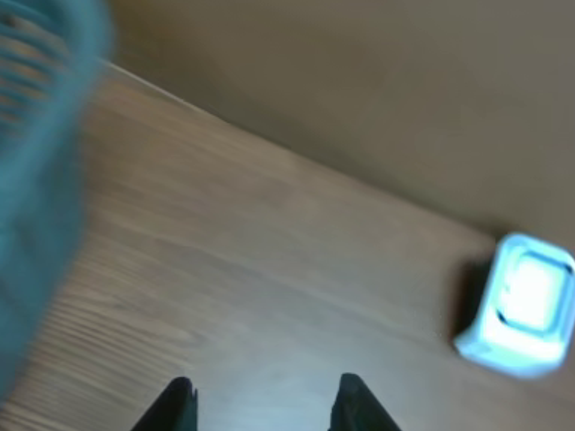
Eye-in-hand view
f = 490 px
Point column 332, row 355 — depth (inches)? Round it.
20 inches

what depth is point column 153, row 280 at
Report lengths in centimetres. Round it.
50 centimetres

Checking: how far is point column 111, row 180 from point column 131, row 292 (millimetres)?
131 millimetres

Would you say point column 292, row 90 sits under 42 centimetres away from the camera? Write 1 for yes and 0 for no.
0

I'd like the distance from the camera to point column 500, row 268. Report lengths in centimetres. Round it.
51 centimetres

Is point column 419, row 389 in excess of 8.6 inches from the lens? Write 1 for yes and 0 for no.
1

